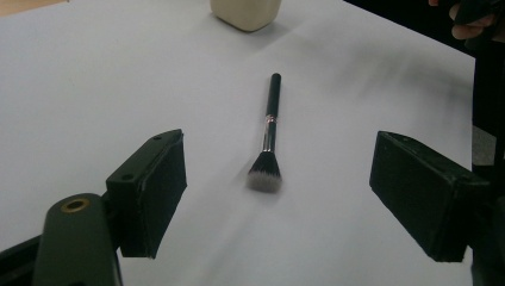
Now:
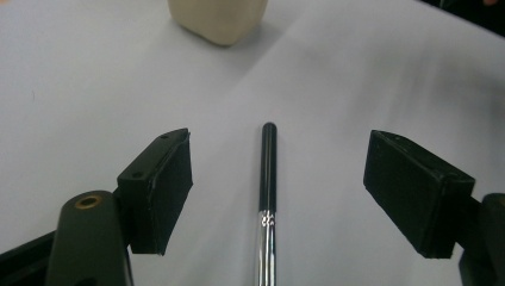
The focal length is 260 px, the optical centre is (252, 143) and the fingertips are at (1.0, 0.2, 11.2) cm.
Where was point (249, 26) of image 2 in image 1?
[266, 19]
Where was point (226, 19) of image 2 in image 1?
[251, 9]
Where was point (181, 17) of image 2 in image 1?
[218, 9]
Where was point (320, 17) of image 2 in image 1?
[319, 24]
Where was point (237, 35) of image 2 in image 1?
[257, 22]
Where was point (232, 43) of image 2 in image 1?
[254, 30]
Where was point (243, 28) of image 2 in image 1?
[262, 18]
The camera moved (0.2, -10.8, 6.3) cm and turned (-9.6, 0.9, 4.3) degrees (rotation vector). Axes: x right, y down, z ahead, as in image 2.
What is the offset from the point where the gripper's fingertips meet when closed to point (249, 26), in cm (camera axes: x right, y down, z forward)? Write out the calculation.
In image 1: (266, 19)
Lens distortion: small
Corrected for the turn = (266, 19) rotated by (9.6, -0.9, -4.3) degrees = (251, -40)
Parallax in y = -40 - 26 = -66 px
Pixels from centre = -40 - 143 = -183 px
Depth = (focal length * move down - pixels from centre * move ahead) / parallax = (260 * (-10.8) - (-183) * 6.3) / (-66) = (-2808 - (-1152.9)) / (-66) = -1655.1 / (-66) = 25.1 cm
Right of the camera = (x - centre x) * depth / focal length = (249 - 252) * 25.1 / 260 = -0.3 cm
Down from the camera = (y - centre y) * depth / focal length = (26 - 143) * 25.1 / 260 = -11.3 cm
Offset = (right, down, depth) - fingertips = (-0.3, -11.3, 25.1) - (1.0, 0.2, 11.2) = (-1.3, -11.5, 13.9) cm
Is that point where the fingertips would close? no
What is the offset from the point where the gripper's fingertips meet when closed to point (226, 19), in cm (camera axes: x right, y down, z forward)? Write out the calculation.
In image 1: (251, 9)
Lens distortion: small
Corrected for the turn = (251, 9) rotated by (9.6, -0.9, -4.3) degrees = (234, -51)
Parallax in y = -51 - 19 = -70 px
Pixels from centre = -51 - 143 = -194 px
Depth = (focal length * move down - pixels from centre * move ahead) / parallax = (260 * (-10.8) - (-194) * 6.3) / (-70) = (-2808 - (-1222.2)) / (-70) = -1585.8 / (-70) = 22.7 cm
Right of the camera = (x - centre x) * depth / focal length = (226 - 252) * 22.7 / 260 = -2.3 cm
Down from the camera = (y - centre y) * depth / focal length = (19 - 143) * 22.7 / 260 = -10.8 cm
Offset = (right, down, depth) - fingertips = (-2.3, -10.8, 22.7) - (1.0, 0.2, 11.2) = (-3.3, -11.0, 11.5) cm
Is that point where the fingertips would close? no
